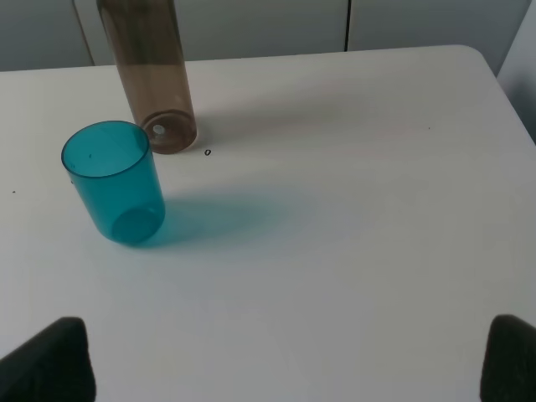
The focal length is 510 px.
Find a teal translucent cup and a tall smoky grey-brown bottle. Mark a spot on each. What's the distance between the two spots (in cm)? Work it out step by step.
Teal translucent cup: pixel (106, 158), depth ≈ 42.6 cm
Tall smoky grey-brown bottle: pixel (142, 29), depth ≈ 41.5 cm
Gap across the image ≈ 10.8 cm
Depth gap = 42.6 - 41.5 = 1.1 cm
Distance = √(gap across the image² + depth gap²) = √(10.8² + 1.1²) = 10.9 cm
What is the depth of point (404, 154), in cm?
52.6
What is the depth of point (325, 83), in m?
0.605
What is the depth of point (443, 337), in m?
0.396
